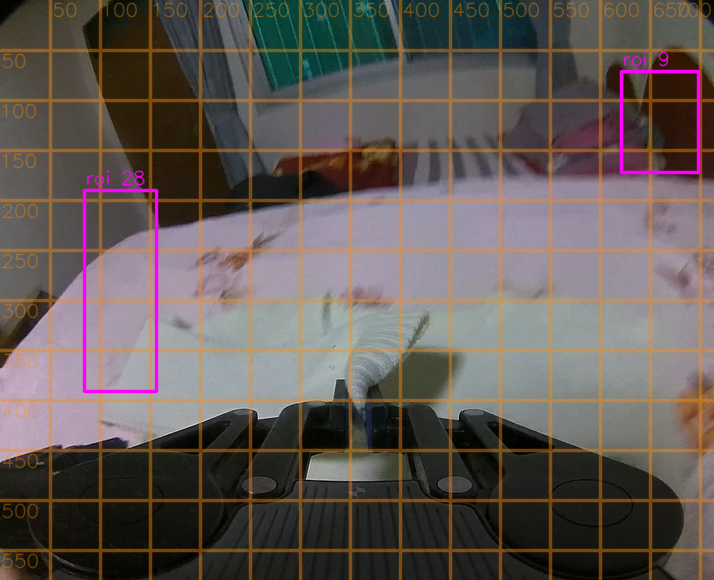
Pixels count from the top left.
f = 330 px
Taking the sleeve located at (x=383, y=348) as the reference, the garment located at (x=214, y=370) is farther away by 12.2 centimetres.
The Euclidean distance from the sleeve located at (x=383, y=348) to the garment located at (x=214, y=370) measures 19.0 centimetres.
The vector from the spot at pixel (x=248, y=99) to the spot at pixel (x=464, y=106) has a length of 124.8 centimetres.
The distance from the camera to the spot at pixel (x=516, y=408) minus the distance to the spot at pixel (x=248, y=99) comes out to -144.7 centimetres.
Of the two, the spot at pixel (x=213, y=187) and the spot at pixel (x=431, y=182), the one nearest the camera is the spot at pixel (x=431, y=182).
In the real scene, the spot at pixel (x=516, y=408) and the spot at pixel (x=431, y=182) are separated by 114.0 centimetres, point to point.
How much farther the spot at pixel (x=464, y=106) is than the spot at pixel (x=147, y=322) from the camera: 111.4 centimetres.
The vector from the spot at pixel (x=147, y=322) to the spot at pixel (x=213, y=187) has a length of 194.9 centimetres.
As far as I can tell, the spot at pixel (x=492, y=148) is 133.6 centimetres from the camera.
